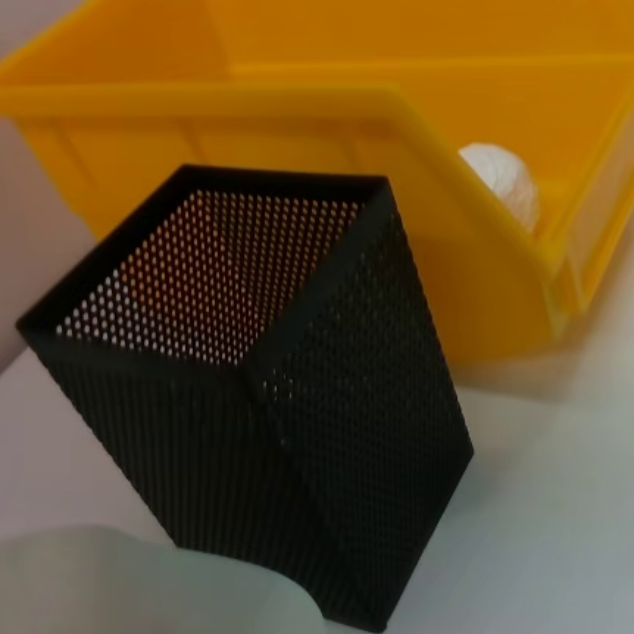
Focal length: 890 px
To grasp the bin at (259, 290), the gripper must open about 99 millimetres.
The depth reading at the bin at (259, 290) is 285 millimetres.
